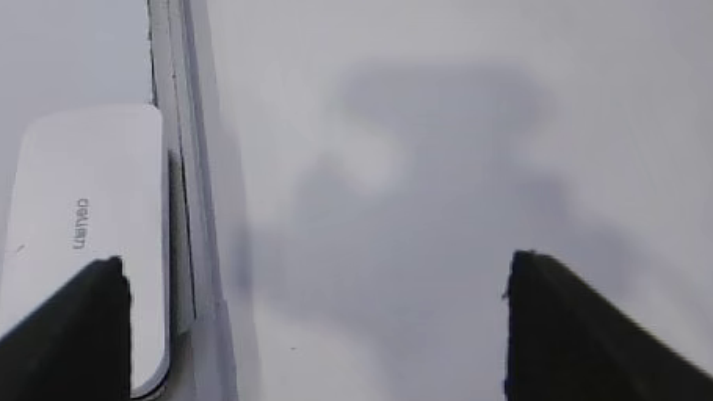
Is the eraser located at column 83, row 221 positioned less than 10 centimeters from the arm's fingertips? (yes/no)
No
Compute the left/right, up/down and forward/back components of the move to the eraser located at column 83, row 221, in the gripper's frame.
Left: 8.9 centimeters; down: 8.1 centimeters; forward: 16.8 centimeters
